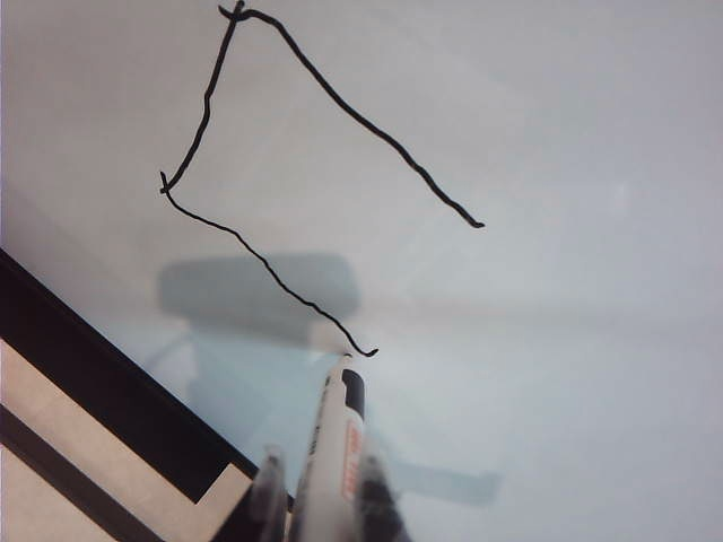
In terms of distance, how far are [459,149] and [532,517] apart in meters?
0.15

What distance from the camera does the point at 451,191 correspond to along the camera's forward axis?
14.5 cm

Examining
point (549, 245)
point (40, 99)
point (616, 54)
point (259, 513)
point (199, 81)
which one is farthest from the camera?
point (40, 99)

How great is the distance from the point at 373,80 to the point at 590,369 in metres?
0.10

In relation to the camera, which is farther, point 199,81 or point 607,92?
point 199,81

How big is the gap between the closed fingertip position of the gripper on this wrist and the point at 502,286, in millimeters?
82

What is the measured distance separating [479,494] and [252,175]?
0.15 metres

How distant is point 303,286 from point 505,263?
8.1 centimetres

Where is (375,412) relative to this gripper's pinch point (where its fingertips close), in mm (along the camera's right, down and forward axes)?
(12, 23, 121)

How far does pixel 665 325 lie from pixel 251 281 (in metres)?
0.15

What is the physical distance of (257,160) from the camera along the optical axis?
0.17m

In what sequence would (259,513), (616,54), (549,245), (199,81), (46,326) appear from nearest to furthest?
1. (259,513)
2. (616,54)
3. (549,245)
4. (199,81)
5. (46,326)

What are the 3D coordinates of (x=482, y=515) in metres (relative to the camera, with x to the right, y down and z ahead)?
(0.049, 0.104, 0.219)

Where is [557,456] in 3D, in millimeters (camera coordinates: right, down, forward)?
(66, 65, 179)

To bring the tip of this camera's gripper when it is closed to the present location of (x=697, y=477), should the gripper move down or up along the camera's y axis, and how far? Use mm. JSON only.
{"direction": "down", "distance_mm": 26}

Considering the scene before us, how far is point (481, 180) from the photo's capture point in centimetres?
13.8

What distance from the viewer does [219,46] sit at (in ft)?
0.51

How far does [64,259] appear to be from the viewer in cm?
27.8

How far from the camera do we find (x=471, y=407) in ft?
0.61

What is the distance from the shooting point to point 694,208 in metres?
0.12

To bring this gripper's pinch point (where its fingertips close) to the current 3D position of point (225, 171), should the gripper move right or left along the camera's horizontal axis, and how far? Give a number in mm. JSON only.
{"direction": "left", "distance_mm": 42}

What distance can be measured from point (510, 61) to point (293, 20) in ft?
0.20

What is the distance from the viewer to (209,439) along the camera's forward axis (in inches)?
12.04

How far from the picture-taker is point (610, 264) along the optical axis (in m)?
0.13

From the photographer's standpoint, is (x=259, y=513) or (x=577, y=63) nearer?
(x=259, y=513)

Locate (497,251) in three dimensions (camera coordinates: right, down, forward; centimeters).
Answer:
(3.7, -0.5, 14.8)

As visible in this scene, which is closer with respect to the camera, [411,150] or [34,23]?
[411,150]
